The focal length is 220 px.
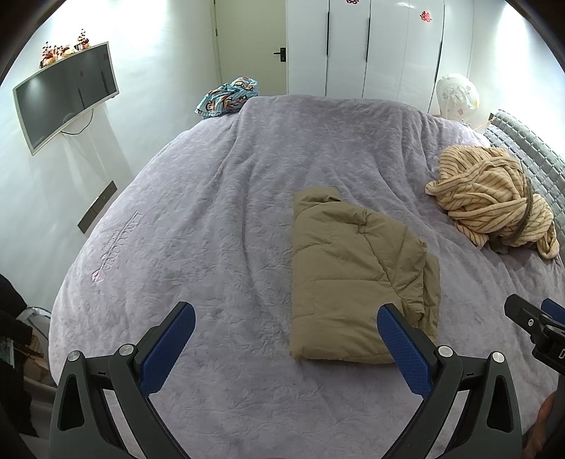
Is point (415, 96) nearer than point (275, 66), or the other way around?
point (415, 96)

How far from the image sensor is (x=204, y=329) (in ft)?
1.258

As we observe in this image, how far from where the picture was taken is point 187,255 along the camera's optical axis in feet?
1.592

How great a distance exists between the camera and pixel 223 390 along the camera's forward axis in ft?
1.014

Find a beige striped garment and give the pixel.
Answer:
[494, 201]

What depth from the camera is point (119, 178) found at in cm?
120.7

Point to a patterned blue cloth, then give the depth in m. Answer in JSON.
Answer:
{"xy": [227, 95], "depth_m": 1.004}

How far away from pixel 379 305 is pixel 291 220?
1.065 ft

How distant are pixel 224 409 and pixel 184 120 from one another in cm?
235.8

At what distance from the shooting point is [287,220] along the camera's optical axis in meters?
0.566

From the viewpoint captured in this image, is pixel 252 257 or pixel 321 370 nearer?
pixel 321 370

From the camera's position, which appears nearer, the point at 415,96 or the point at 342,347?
the point at 342,347

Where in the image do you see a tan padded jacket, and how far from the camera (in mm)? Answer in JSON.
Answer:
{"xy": [353, 279], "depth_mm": 344}

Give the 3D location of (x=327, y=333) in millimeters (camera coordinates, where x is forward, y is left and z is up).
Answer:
(300, -65, -138)

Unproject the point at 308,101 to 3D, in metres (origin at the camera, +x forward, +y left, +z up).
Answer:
(0.950, -0.122, 0.715)

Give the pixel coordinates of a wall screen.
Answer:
[65, 95]

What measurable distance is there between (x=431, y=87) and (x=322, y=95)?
1.163 meters

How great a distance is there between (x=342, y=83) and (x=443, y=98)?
3.286 feet

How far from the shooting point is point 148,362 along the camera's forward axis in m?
0.061

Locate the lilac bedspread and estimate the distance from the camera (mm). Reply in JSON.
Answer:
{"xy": [219, 219], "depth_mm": 544}

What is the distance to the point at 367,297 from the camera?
0.325 metres

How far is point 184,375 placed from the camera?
0.320 metres
